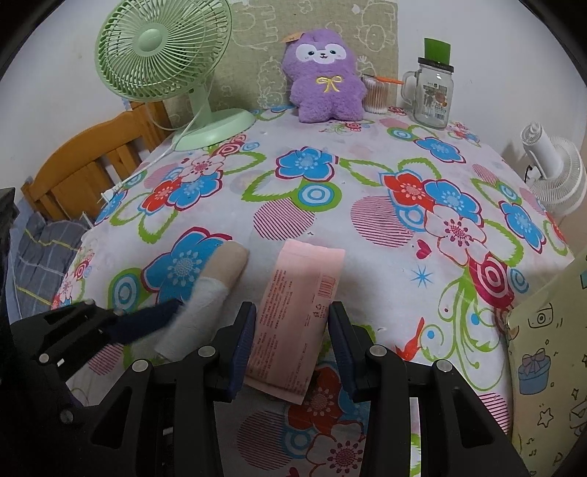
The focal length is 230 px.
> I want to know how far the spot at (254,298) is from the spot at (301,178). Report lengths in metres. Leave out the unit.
0.144
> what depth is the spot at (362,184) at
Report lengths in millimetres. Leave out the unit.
220
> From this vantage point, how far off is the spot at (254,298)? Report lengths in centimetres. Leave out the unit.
15.3
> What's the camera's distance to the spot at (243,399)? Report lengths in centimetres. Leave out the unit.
11.0
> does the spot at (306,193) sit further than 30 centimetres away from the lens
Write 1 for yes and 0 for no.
0
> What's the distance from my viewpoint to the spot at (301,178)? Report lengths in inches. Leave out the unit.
9.3
